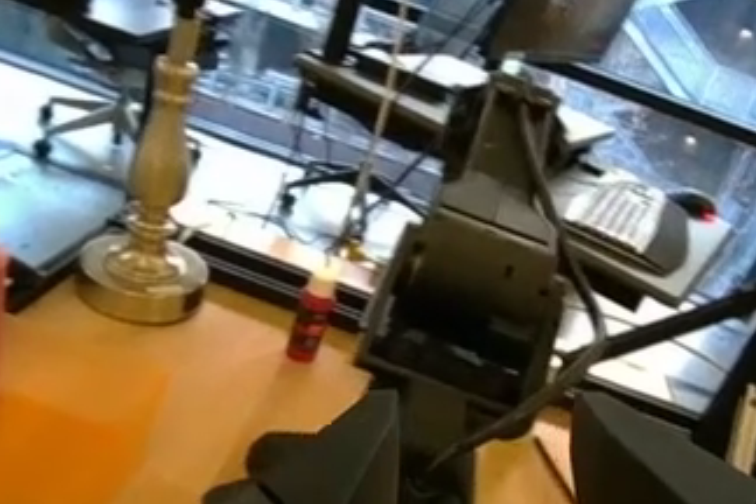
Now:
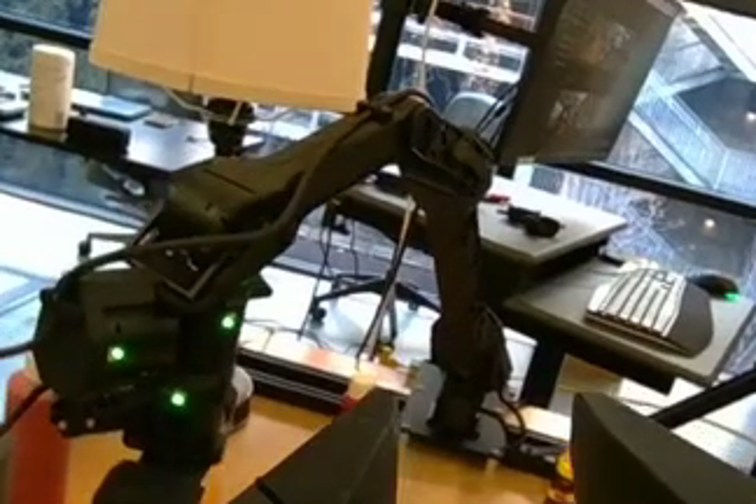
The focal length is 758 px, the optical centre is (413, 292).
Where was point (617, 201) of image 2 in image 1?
[601, 109]
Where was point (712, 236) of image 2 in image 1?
[692, 154]
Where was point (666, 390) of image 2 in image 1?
[633, 307]
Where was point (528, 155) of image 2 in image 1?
[519, 50]
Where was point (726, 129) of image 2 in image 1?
[719, 44]
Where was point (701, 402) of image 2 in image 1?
[673, 325]
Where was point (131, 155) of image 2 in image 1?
[95, 14]
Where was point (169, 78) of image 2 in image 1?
out of view
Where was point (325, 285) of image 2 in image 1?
[296, 172]
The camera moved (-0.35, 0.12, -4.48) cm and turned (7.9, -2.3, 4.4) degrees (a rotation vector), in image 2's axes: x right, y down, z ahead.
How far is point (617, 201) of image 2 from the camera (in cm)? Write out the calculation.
Same point in image 1: (601, 109)
Lens distortion: small
Corrected for the turn = (601, 109) rotated by (-7.9, 2.3, -4.4) degrees = (618, 201)
Disparity in x = 618 - 617 = 1 px, too small to triangulate
Depth ≈ 360.4 cm
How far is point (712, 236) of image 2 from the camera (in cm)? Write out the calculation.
Same point in image 1: (692, 154)
Lens distortion: small
Corrected for the turn = (692, 154) rotated by (-7.9, 2.3, -4.4) degrees = (714, 237)
Disparity in x = 714 - 712 = 2 px, too small to triangulate
Depth ≈ 359.9 cm
